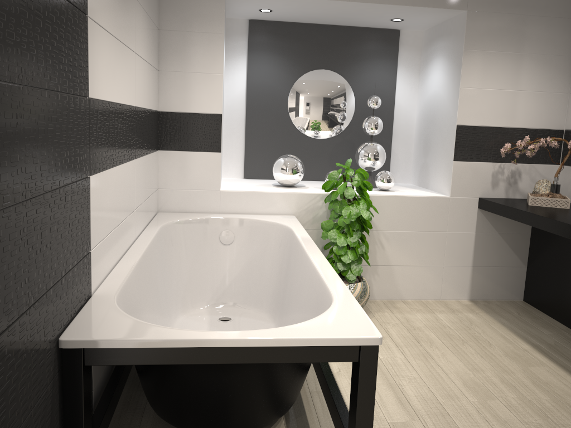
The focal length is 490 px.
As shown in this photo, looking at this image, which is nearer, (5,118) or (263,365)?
(5,118)

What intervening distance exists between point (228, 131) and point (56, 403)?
3180 millimetres

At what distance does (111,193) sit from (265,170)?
2.42 metres

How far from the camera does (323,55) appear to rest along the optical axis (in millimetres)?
4403

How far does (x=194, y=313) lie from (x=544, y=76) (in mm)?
3170

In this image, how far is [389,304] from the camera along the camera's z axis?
384 cm

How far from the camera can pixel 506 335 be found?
3.34m

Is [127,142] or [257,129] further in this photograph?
[257,129]

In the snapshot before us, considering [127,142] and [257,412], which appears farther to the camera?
[127,142]

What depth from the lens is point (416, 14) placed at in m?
3.87

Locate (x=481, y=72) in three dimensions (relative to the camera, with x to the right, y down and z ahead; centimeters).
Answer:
(149, -95, 375)

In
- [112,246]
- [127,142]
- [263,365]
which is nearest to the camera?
[263,365]

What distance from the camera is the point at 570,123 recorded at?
12.6 ft

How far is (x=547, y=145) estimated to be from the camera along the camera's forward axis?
3.90 m

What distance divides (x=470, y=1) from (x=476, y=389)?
8.87 ft

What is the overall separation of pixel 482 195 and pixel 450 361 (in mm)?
1505

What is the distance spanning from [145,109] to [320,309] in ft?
5.36

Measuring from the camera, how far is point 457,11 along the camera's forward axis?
3708 millimetres

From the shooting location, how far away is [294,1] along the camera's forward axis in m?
3.64

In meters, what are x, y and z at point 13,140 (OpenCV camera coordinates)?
(-0.63, -0.13, 1.15)

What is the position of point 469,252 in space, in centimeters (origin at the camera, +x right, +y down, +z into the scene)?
(147, 44, 395)

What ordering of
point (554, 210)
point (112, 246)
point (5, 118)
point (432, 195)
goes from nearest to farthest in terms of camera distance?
point (5, 118), point (112, 246), point (554, 210), point (432, 195)

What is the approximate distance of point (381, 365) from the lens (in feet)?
9.31
